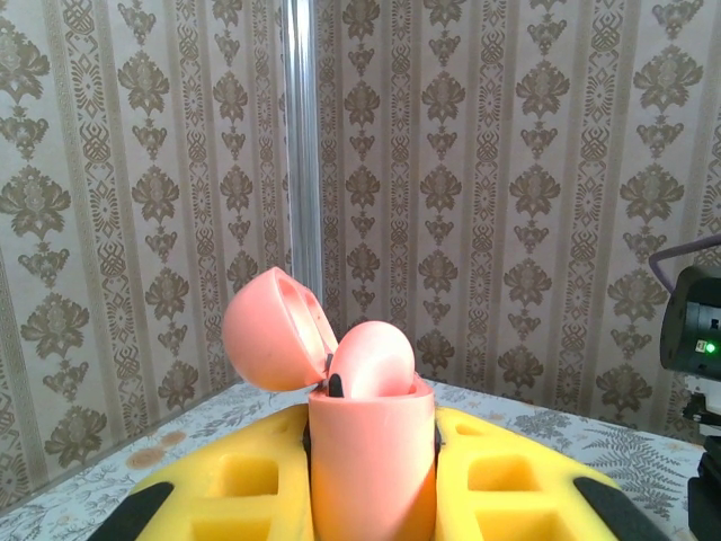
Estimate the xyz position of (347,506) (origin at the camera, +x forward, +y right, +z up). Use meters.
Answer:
(0.064, -0.002, -0.034)

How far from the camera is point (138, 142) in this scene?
0.540 meters

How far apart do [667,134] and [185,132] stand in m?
0.619

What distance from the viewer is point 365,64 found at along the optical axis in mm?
712

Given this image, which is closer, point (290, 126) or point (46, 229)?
point (46, 229)

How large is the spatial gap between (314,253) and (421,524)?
769 millimetres

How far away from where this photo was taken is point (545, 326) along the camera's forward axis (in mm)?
649

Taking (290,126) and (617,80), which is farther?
(290,126)

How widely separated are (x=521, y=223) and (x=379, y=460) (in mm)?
625

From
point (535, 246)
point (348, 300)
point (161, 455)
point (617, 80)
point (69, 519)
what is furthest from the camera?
point (348, 300)

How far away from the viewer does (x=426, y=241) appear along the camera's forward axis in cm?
71.9

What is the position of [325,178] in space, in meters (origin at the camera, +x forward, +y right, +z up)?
(0.793, -0.071, 0.167)

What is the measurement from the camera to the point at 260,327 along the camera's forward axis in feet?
0.223

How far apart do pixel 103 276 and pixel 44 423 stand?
0.563 ft

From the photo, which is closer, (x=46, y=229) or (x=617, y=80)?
(x=46, y=229)

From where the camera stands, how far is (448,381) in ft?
2.462

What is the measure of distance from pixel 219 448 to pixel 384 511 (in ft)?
0.091

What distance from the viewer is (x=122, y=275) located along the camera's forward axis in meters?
0.542

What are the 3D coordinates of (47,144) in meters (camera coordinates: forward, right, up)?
(0.455, -0.332, 0.133)

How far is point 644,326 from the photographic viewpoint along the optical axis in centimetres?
58.2

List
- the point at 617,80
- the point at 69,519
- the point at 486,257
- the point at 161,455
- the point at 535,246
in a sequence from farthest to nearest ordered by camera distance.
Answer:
the point at 486,257, the point at 535,246, the point at 617,80, the point at 161,455, the point at 69,519

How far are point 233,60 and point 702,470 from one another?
721 mm

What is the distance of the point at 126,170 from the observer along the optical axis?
53.2cm
